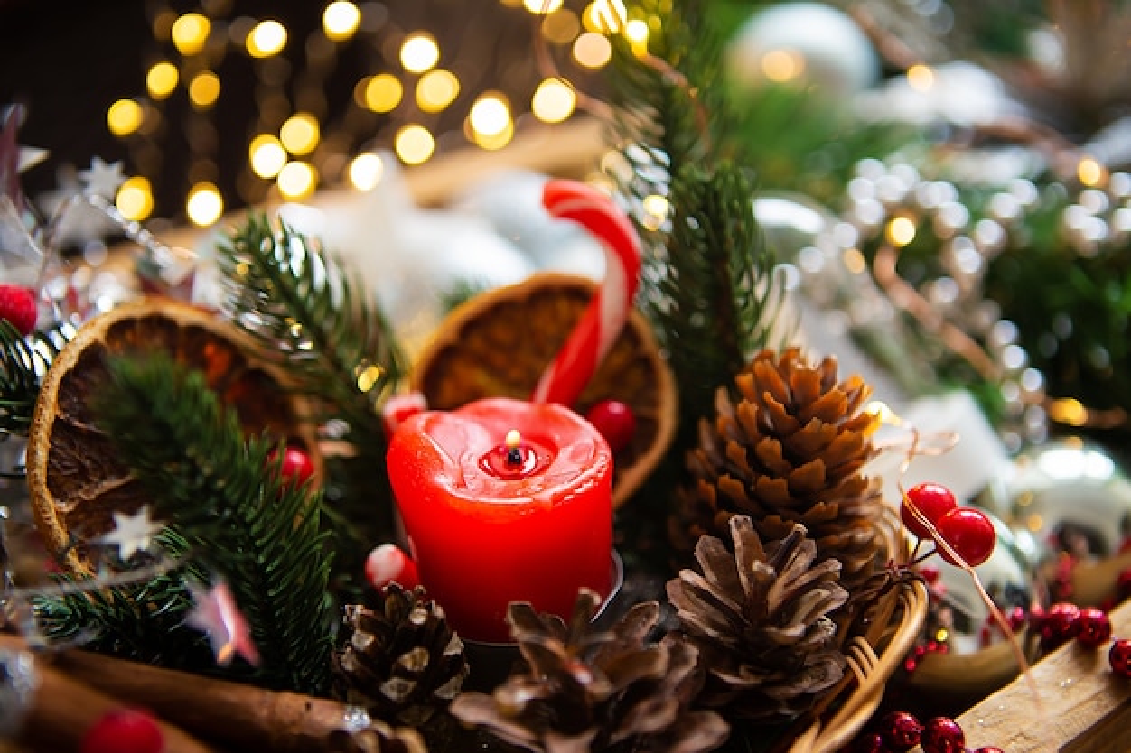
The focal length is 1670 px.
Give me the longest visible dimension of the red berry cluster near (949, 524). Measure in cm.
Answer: 2.5 centimetres
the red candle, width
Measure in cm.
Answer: 5.6 centimetres
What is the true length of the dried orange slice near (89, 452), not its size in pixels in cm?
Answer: 6.5 centimetres
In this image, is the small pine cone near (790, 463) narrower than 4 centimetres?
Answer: No
